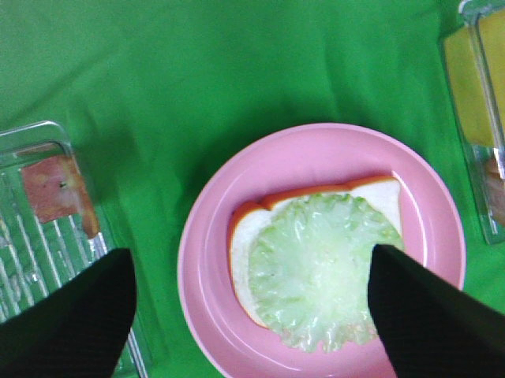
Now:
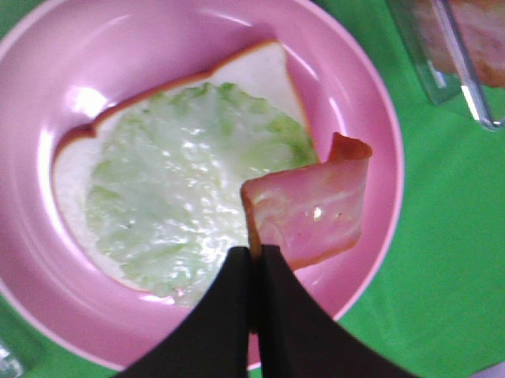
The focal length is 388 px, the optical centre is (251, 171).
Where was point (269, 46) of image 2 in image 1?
[392, 181]
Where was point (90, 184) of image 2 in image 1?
[256, 239]
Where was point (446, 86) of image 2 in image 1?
[497, 233]
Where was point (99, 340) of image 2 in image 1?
[222, 353]
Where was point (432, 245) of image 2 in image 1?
hidden
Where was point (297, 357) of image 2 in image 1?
on the gripper
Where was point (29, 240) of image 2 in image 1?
[199, 266]
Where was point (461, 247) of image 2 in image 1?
hidden
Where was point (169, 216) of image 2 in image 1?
[298, 275]
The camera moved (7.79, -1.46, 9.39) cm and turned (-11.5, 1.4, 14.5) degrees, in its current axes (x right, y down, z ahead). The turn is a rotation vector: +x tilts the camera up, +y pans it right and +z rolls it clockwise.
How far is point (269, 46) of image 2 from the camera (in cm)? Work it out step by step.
In image 1: (392, 181)
Lens distortion: small
With the camera's turn undone = (392, 181) rotated by (11.5, -1.4, -14.5) degrees = (373, 68)
Shift in x = 373 − 269 = 104 px
Pixels from centre = 373 − 251 = 122 px
Depth = (focal length × move right − pixels from centre × move ahead) ÷ shift = (388 × 7.79 − 122 × 9.39) ÷ 104 = (3022.52 − 1145.58) ÷ 104 = 1876.94 ÷ 104 = 18.0 cm
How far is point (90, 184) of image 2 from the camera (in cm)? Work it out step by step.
In image 1: (256, 239)
Lens distortion: small
With the camera's turn undone = (256, 239) rotated by (11.5, -1.4, -14.5) degrees = (253, 159)
Shift in x = 253 − 90 = 163 px
Pixels from centre = 253 − 251 = 2 px
Depth = (focal length × move right − pixels from centre × move ahead) ÷ shift = (388 × 7.79 − 2 × 9.39) ÷ 163 = (3022.52 − 18.78) ÷ 163 = 3003.74 ÷ 163 = 18.4 cm
